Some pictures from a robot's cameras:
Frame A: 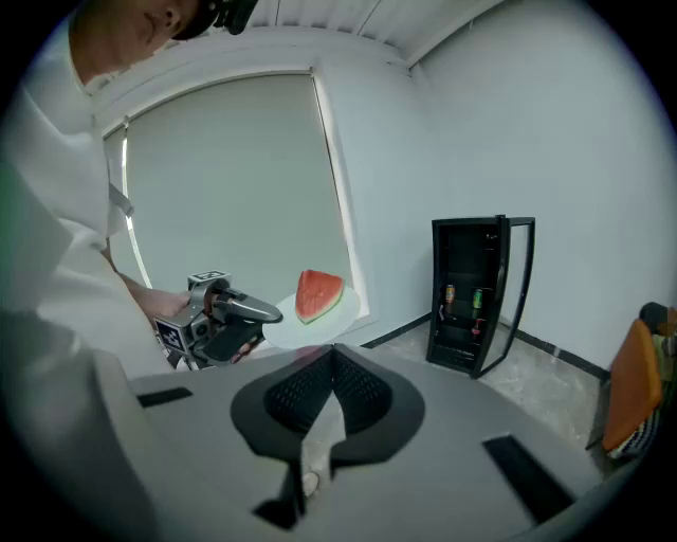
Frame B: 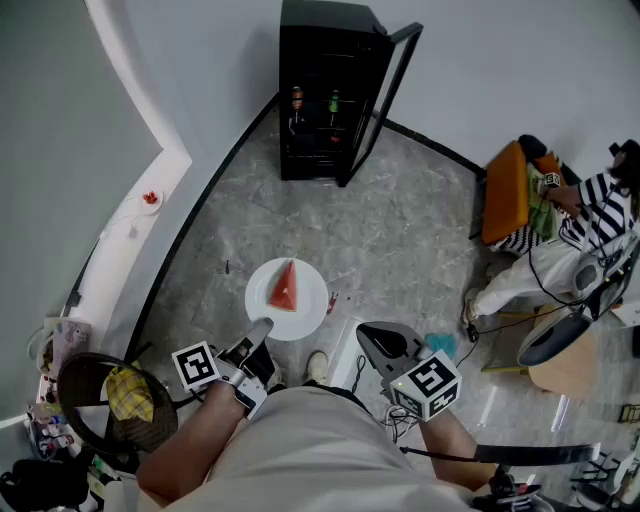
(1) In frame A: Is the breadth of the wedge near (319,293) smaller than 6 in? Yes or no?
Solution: yes
